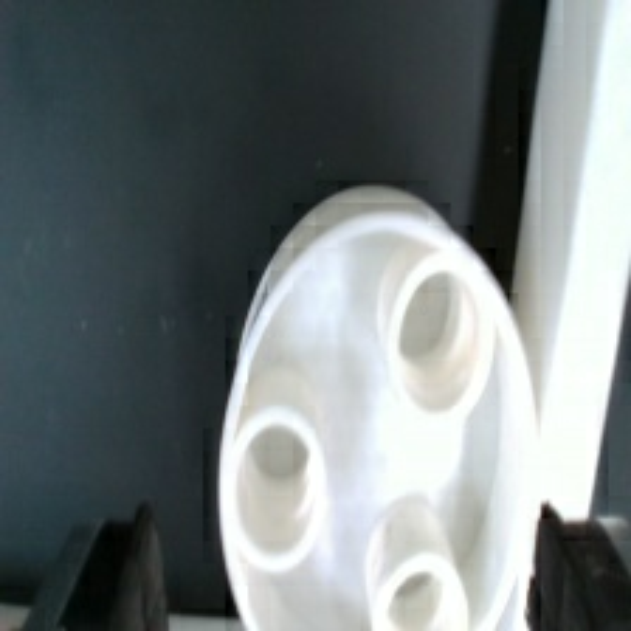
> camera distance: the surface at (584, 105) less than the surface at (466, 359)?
yes
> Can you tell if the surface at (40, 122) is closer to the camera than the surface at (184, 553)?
yes
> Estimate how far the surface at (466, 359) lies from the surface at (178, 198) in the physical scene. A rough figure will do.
Looks like 103 millimetres.
